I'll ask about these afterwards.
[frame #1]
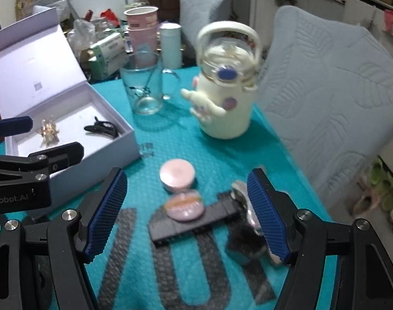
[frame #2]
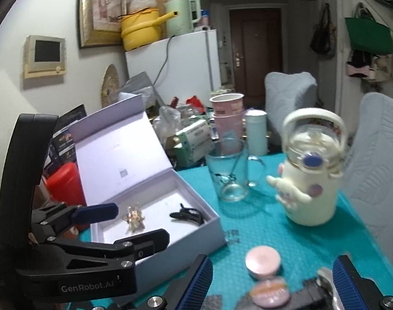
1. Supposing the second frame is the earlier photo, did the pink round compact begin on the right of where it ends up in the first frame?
Yes
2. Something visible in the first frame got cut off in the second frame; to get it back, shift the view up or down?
Down
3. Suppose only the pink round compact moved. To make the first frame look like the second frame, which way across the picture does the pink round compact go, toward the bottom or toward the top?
Toward the bottom
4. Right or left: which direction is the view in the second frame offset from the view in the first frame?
Left
